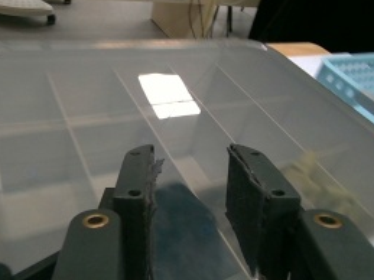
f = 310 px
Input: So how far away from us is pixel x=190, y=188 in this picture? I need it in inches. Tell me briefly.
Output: Along the camera's viewing axis, pixel x=190, y=188 is 7.9 inches out.
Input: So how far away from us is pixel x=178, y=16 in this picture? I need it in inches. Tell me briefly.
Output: Along the camera's viewing axis, pixel x=178, y=16 is 73.8 inches out.
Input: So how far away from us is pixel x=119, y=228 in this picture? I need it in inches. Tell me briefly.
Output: Along the camera's viewing axis, pixel x=119, y=228 is 2.6 inches out.
